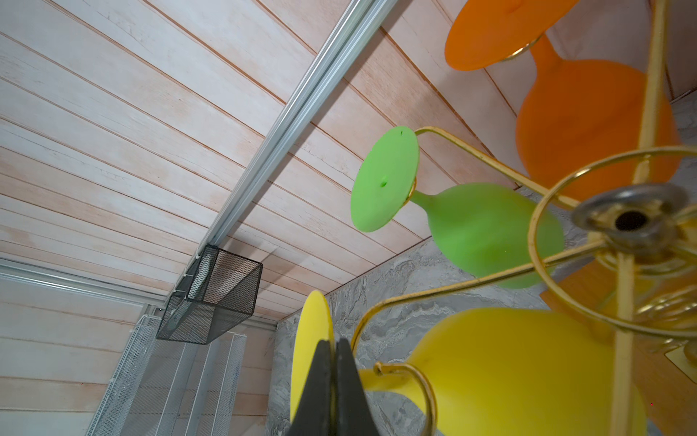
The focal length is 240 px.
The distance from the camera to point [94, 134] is 15.1 inches.
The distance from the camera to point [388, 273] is 22.8 inches.
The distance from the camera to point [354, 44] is 9.5 inches.
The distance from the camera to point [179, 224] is 21.4 inches.
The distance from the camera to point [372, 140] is 15.0 inches.
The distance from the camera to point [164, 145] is 15.6 inches.
